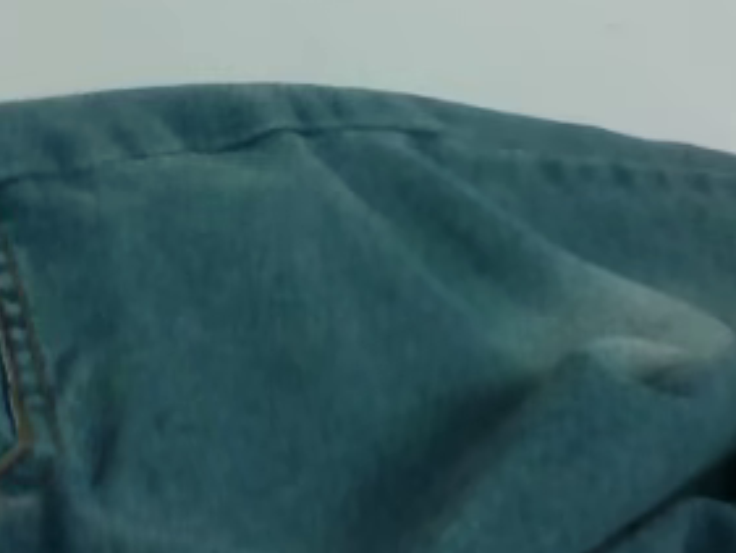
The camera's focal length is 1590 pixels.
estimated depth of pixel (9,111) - 35.9 cm
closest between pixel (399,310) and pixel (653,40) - Pixel (399,310)
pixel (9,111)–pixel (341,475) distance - 11.2 cm
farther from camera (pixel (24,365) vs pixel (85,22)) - Pixel (85,22)
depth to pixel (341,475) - 34.6 cm
